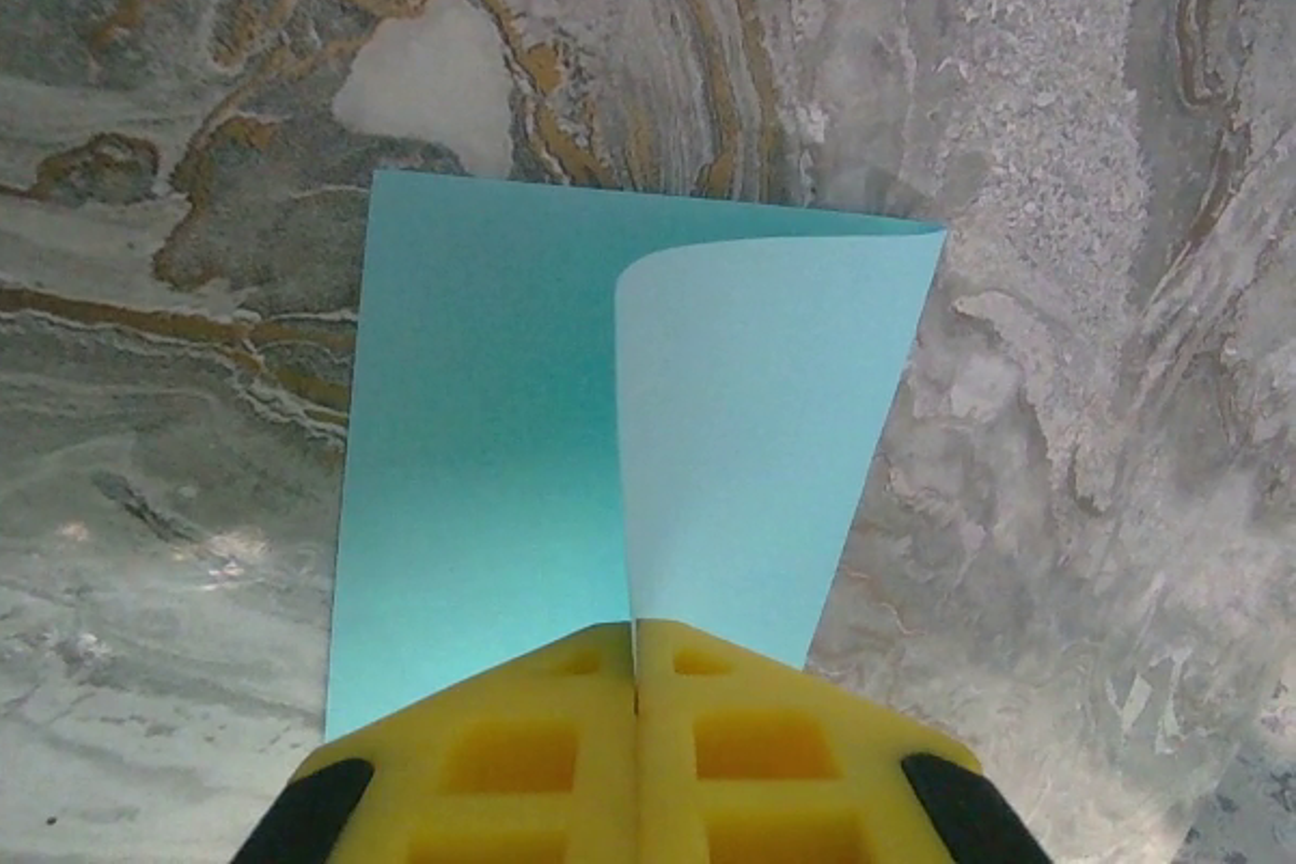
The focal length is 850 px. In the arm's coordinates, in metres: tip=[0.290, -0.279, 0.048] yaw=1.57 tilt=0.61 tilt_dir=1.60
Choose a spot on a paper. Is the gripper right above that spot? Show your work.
Paper: pixel (484, 498)
Spot straight below the gripper: (496, 524)
Error right in the picture ≈ -0.001 m
Error up in the picture ≈ 0.004 m
Picture right, in the arm's axes = (cos(yaw), sin(yaw)) = (cos(1.57), sin(1.57)) = (0.001, 1.000)
Picture up, in the arm's axes = (-sin(yaw), cos(yaw)) = (-1.000, 0.001)
Move = error right · picture right + error up · picture up = -0.001 · (0.001, 1.000) + 0.004 · (-1.000, 0.001) = (-0.004, -0.001) m
Goal = tip + move = (0.290, -0.279) + (-0.004, -0.001) = (0.286, -0.280) m
Length of the move = √((-0.004)² + (-0.001)²) = 0.004 m
Lined up (within 0.02 m)? 0.004 < 0.02, so yes
